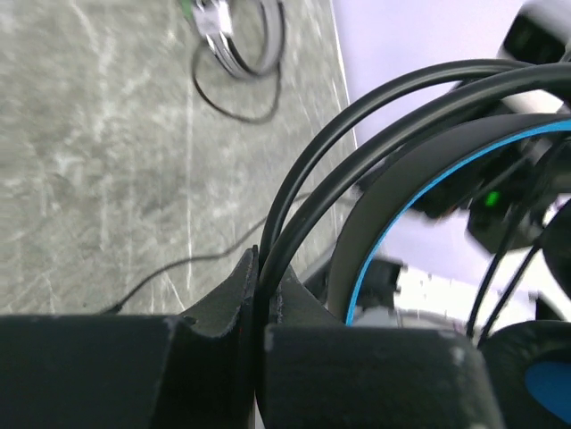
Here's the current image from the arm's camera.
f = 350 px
point (227, 250) observed depth = 48.9 cm
more distant: point (383, 150) or point (359, 22) = point (359, 22)
point (507, 378) / point (173, 153) distance = 38.0 cm
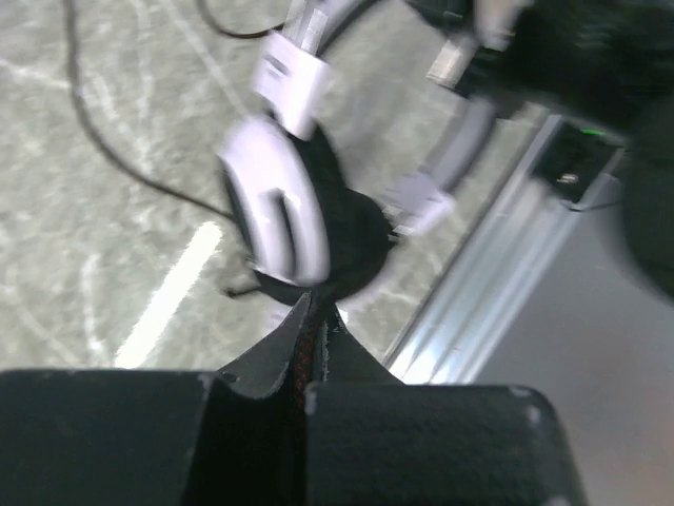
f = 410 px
point (595, 181) observed depth = 45.4 cm
point (595, 181) / point (160, 142) distance = 46.5 cm
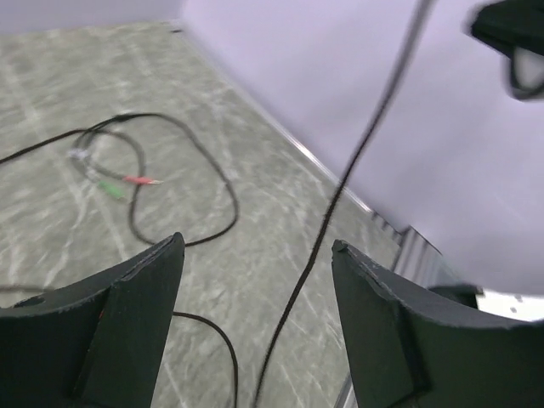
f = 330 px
point (113, 30) observed depth = 62.0 cm
point (275, 392) / point (389, 201) distance = 47.9 cm
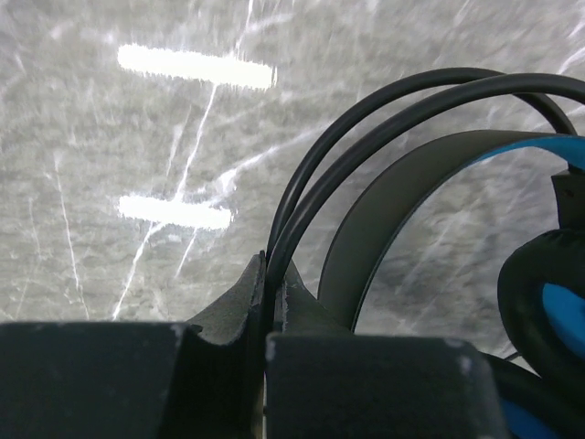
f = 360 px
point (249, 51) observed depth = 21.8 cm
point (149, 312) / point (164, 44) distance = 18.6 cm
